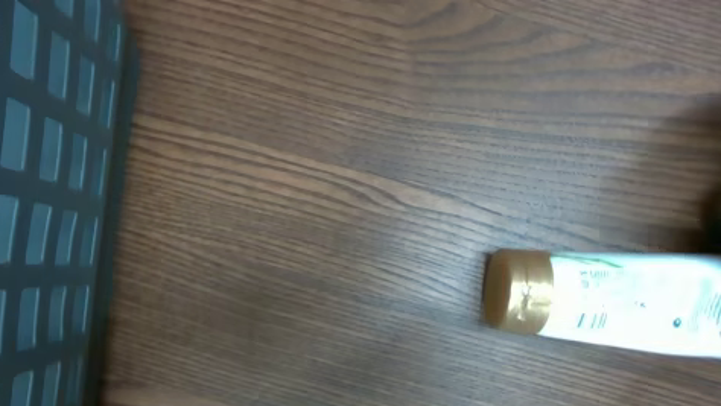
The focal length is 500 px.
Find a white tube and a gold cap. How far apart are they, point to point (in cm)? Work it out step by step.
White tube: at (676, 304), depth ~ 27.8 cm
Gold cap: at (517, 288), depth ~ 27.8 cm
Difference across the image ~ 9.1 cm
Depth difference = 27.8 - 27.8 = 0.0 cm
Distance = sqrt(difference across the image**2 + depth difference**2) = sqrt(9.1**2 + 0.0**2) = 9.1 cm
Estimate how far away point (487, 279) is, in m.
0.308
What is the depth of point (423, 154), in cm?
31.2
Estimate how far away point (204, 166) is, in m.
0.307
